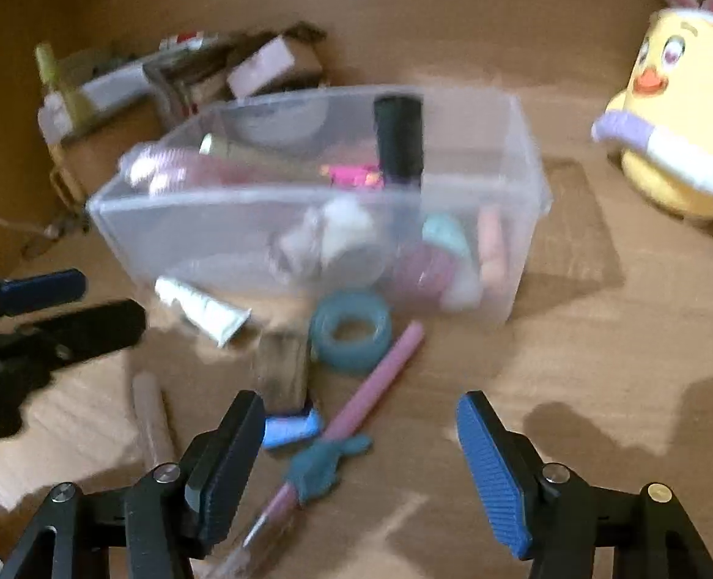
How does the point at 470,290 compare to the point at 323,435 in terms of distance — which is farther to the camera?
the point at 470,290

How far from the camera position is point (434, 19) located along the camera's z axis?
29.1cm

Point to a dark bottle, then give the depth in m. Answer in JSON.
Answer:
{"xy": [398, 138], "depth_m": 0.182}

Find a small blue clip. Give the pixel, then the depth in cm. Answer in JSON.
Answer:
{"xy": [290, 429], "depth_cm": 15.0}

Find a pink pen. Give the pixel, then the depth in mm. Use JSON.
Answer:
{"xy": [384, 377], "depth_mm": 161}

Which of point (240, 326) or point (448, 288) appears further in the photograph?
point (240, 326)

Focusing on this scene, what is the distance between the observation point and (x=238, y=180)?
0.20 metres

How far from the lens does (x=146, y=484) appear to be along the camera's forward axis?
0.06 metres

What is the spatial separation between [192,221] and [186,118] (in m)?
0.20

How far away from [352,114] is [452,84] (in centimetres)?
13.7

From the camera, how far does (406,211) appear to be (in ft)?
0.48

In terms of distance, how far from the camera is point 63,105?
0.847ft

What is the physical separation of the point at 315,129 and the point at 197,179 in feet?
0.48

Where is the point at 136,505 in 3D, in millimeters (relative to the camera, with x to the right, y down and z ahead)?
(-44, 43, 57)

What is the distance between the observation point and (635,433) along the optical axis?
126 millimetres

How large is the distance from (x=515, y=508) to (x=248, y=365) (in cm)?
15.3

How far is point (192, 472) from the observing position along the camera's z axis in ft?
0.23

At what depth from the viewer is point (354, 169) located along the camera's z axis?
0.962 feet

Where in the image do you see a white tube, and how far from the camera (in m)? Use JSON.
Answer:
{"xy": [201, 306], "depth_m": 0.206}

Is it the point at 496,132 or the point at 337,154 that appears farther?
the point at 337,154

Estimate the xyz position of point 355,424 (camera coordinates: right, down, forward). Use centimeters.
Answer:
(0.0, 5.6, 15.0)

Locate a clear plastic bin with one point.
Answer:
(140, 230)

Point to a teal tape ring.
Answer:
[351,337]
